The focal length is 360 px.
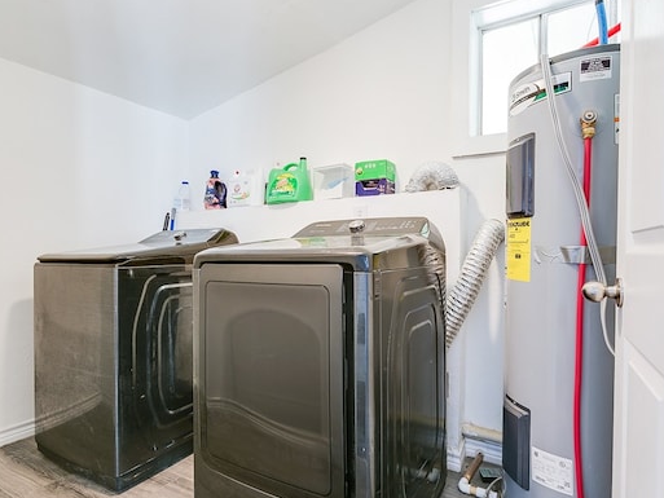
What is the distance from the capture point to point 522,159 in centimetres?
114

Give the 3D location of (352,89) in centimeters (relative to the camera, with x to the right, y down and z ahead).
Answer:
(14, -99, 222)

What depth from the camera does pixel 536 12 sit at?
1743 millimetres

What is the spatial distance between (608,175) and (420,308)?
0.72 metres

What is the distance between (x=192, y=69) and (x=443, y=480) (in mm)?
2732

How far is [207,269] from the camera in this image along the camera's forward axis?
1297 millimetres

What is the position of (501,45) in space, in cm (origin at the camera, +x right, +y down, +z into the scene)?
(94, -112, 188)

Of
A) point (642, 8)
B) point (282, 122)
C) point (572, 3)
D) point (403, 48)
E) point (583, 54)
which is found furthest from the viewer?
point (282, 122)

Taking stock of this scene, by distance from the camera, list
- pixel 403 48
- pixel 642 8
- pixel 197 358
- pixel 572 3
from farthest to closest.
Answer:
pixel 403 48
pixel 572 3
pixel 197 358
pixel 642 8

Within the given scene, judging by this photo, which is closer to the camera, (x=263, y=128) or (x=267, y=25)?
(x=267, y=25)

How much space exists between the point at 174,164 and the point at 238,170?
1.94 ft

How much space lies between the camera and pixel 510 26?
1.85 meters

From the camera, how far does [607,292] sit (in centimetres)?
77

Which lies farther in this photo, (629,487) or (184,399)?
(184,399)

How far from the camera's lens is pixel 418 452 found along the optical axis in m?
1.24

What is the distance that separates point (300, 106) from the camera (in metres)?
2.45

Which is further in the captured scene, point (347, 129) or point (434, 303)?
point (347, 129)

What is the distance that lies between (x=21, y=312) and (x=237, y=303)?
5.66 feet

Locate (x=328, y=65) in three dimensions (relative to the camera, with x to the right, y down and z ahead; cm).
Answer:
(-2, -119, 232)

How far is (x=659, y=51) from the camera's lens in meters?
0.58

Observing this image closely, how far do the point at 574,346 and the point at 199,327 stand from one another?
123 centimetres

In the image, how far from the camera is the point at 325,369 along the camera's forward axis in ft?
3.34

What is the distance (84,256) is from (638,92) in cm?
204
